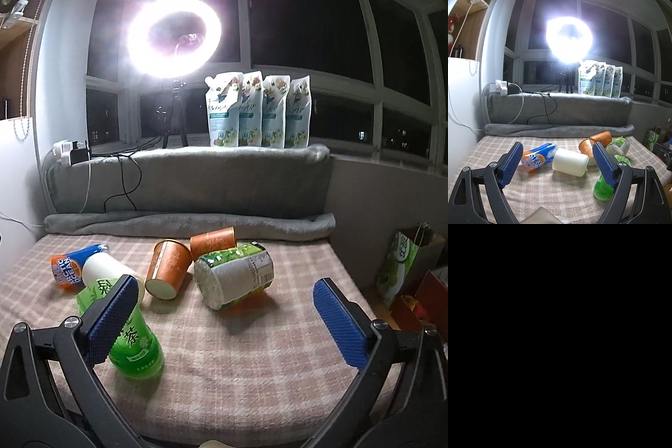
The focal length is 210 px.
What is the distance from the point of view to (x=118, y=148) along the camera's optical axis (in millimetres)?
1057

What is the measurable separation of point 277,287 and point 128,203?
0.423 metres

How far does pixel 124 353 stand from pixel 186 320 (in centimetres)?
12.7

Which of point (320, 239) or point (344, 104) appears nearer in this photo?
point (320, 239)

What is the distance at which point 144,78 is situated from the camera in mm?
1003

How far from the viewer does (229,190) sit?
498 mm

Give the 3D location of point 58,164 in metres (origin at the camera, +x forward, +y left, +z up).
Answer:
(0.498, 0.522, 0.183)

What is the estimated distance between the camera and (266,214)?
0.517 meters

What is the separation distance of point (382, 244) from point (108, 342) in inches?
28.29

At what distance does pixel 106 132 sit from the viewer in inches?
40.89

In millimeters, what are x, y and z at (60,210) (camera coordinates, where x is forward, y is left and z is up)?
(553, 544, 39)

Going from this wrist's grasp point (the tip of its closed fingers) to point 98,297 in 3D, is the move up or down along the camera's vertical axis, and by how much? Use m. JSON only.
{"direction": "down", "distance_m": 0.038}

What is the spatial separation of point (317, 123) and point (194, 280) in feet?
3.945

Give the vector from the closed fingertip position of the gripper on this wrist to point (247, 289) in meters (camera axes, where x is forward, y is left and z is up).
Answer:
(0.155, -0.031, -0.060)

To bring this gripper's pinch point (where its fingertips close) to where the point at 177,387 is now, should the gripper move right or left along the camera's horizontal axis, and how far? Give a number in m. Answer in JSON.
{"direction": "left", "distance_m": 0.055}

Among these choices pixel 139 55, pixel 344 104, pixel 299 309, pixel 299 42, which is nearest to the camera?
pixel 299 309

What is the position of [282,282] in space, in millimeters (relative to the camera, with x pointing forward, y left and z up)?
(354, -103, -104)

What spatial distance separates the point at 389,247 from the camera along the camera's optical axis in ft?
1.757

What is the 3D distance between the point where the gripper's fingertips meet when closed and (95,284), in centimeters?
14.3

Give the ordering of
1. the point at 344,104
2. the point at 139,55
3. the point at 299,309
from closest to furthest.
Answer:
1. the point at 299,309
2. the point at 139,55
3. the point at 344,104

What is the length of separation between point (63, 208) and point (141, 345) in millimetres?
599

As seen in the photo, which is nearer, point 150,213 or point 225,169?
point 225,169

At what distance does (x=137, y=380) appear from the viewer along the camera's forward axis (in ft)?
0.617

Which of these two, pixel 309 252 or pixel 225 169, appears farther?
pixel 225 169

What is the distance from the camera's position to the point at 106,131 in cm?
103.8

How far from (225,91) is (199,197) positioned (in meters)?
0.310

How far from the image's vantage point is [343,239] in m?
0.536
